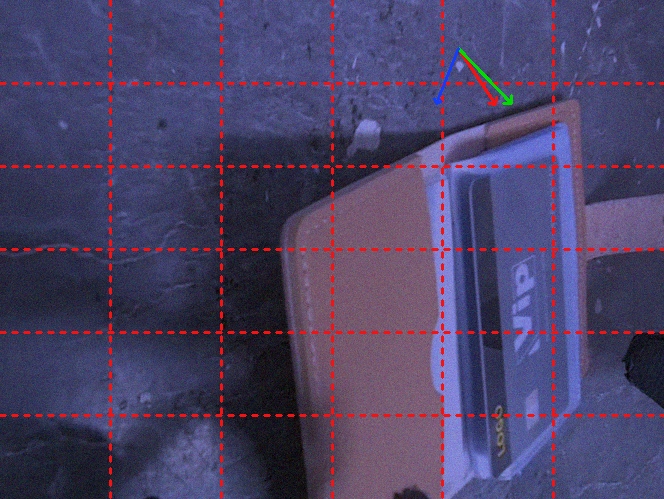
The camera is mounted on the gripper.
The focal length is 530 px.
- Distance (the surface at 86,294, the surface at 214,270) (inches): 1
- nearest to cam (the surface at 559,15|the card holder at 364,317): card holder at 364,317
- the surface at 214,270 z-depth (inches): 4
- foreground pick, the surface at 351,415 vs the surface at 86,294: surface at 86,294
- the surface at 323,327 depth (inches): 4
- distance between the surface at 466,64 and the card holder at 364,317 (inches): 4
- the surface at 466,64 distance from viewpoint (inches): 6
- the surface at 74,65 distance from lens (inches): 3
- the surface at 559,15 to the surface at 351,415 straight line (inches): 6
